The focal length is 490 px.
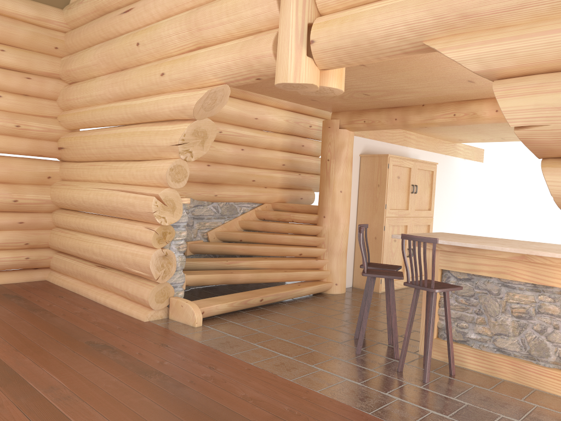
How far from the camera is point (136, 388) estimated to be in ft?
12.9

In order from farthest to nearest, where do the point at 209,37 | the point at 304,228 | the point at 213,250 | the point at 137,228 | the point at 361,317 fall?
the point at 304,228 > the point at 213,250 > the point at 137,228 > the point at 361,317 > the point at 209,37

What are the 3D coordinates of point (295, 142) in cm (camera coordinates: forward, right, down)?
(927, 29, -129)

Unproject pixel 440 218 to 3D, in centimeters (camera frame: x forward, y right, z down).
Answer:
(1122, 370, 18)

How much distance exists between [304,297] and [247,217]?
5.97ft

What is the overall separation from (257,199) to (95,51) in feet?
11.5

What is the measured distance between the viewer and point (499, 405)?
400 cm

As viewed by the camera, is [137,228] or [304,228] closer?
[137,228]

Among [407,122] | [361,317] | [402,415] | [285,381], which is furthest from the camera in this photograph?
[407,122]

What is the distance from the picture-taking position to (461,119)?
21.9 ft

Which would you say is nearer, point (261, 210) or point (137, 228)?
point (137, 228)

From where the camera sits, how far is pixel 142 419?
11.2ft

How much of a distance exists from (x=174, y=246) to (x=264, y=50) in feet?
9.17

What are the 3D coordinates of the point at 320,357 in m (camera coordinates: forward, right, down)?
(4.94, 0.40, 1.49)

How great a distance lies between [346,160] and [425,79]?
2.70 meters

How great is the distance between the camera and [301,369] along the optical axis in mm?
4568

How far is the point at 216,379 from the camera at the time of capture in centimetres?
421

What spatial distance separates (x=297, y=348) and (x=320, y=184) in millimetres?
3726

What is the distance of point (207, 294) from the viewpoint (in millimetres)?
7583

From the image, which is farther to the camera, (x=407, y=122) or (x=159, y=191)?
(x=407, y=122)

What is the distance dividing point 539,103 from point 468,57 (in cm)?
61

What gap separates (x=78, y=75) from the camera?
749 centimetres

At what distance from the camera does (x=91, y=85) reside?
7.01m
